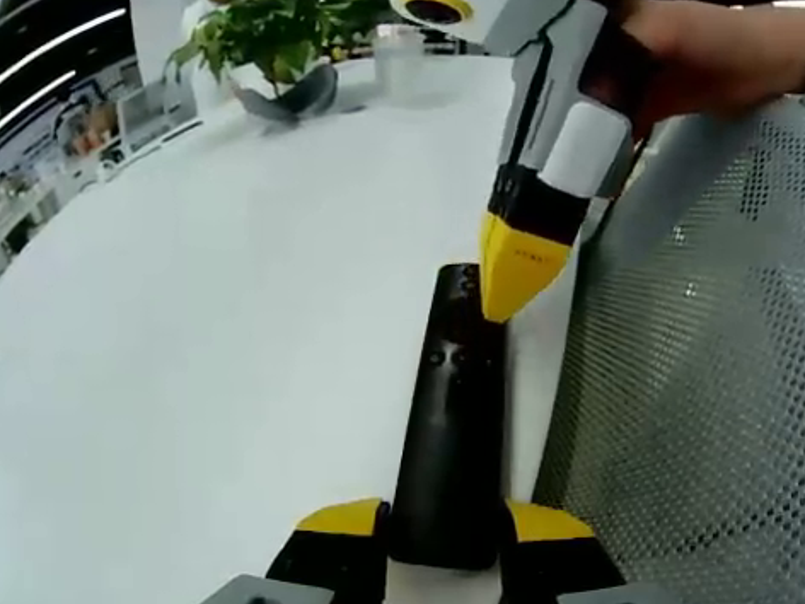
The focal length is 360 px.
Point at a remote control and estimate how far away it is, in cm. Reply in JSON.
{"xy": [447, 429], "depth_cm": 13.1}
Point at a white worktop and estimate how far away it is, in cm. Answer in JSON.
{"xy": [191, 343], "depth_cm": 18.4}
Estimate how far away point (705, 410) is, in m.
0.102
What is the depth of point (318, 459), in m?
0.139
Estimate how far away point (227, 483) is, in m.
0.128
